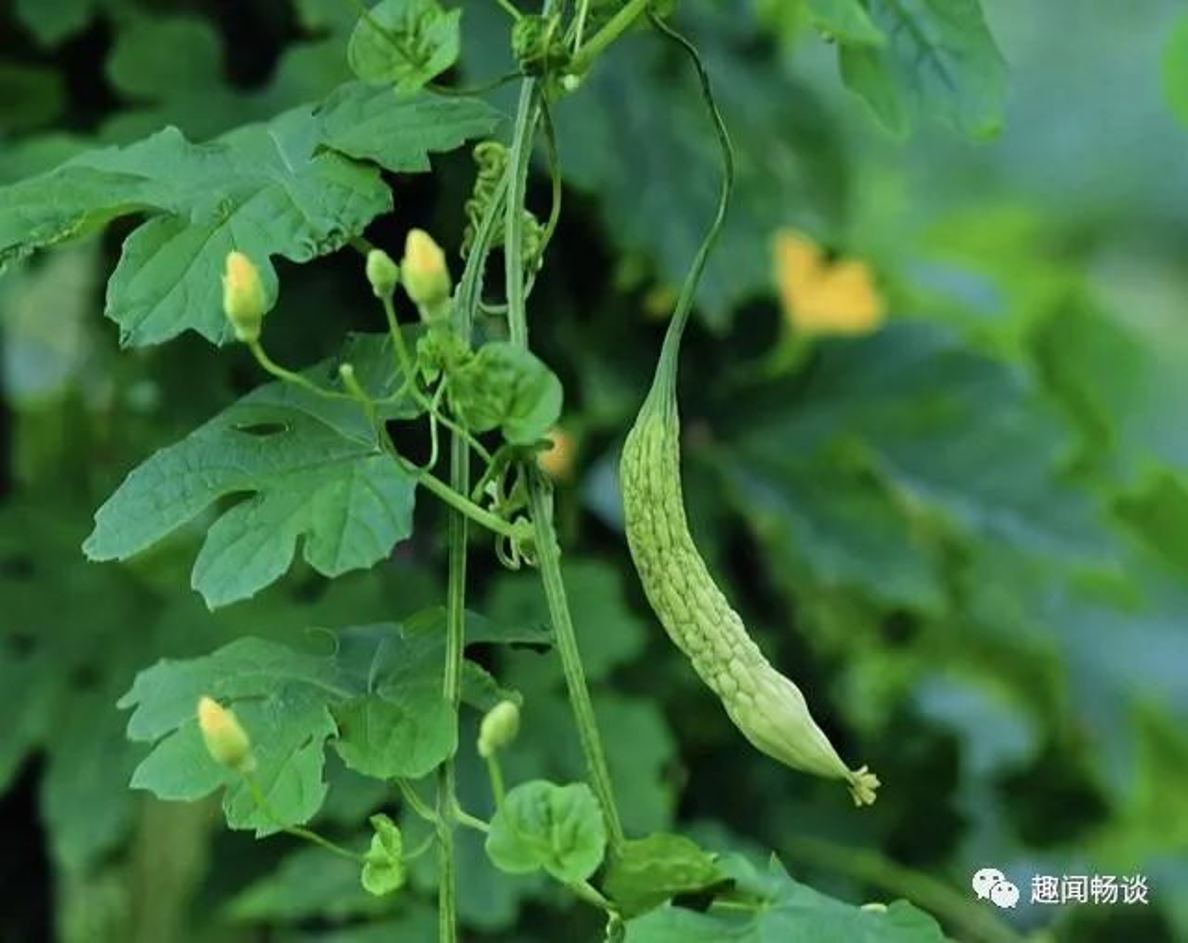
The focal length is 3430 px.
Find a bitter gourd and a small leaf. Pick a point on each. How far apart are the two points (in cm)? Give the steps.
Bitter gourd: at (687, 572), depth ≈ 68.5 cm
Small leaf: at (281, 487), depth ≈ 69.4 cm
Difference in the image plane ≈ 8.4 cm
Depth difference = 69.4 - 68.5 = 0.9 cm
Distance = √(difference in the image plane² + depth difference²) = √(8.4² + 0.9²) = 8.4 cm
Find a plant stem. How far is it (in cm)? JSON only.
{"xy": [537, 479], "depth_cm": 68.7}
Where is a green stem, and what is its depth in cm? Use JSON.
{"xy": [455, 593], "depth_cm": 69.4}
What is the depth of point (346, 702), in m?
0.705
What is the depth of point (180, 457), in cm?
70.2
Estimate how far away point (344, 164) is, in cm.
73.9
